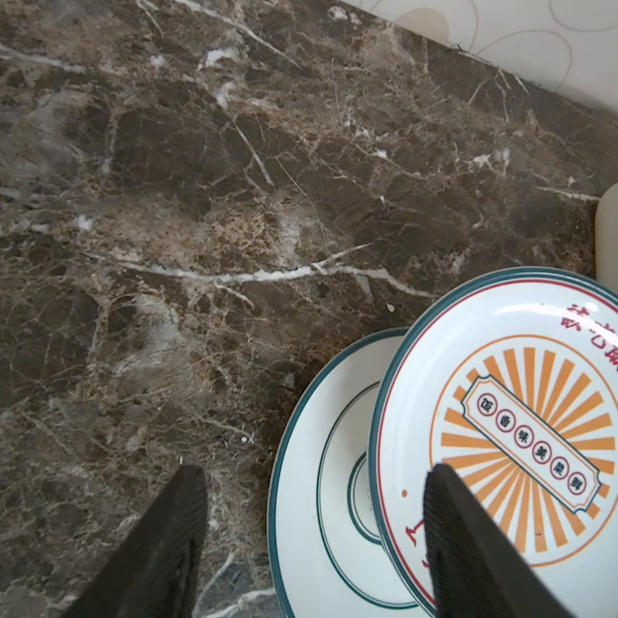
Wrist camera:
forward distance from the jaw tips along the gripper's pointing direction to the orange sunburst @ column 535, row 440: 0.090 m.
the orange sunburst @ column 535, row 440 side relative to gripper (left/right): Right.
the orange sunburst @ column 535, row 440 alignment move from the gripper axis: Right by 0.121 m, then down by 0.091 m.
